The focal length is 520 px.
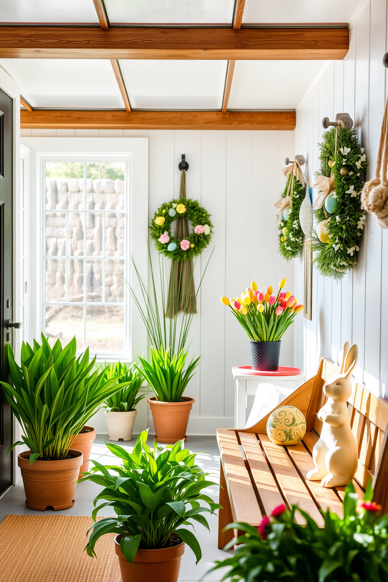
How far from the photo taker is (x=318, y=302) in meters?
3.08

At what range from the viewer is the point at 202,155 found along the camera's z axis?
418 cm

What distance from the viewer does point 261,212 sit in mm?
4176

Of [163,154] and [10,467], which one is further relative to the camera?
[163,154]

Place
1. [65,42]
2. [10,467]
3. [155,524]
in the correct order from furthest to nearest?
[10,467] > [65,42] > [155,524]

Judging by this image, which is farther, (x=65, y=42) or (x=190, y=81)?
(x=190, y=81)

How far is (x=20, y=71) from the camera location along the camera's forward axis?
3189mm

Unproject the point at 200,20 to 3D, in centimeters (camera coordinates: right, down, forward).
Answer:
(3, -127, 243)

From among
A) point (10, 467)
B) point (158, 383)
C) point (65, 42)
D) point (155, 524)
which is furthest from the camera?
point (158, 383)

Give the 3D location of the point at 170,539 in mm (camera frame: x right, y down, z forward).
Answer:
(-91, 971, 2020)

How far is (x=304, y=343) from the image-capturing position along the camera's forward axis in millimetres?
3639

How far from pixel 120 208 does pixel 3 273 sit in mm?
1528

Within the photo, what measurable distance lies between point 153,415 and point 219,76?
2421mm

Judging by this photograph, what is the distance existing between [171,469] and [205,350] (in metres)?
2.15

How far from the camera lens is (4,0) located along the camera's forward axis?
2236 millimetres

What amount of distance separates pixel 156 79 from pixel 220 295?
1.71 meters

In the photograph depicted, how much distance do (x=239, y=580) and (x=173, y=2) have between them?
2216 millimetres

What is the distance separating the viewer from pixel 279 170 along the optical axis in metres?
4.17

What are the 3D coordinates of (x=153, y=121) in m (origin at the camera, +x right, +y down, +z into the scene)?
(-0.32, -1.32, 4.00)

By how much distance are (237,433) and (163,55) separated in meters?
1.89

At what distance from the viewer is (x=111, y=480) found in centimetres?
205

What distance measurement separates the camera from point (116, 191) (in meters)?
4.27

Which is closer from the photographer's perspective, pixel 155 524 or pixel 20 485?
pixel 155 524
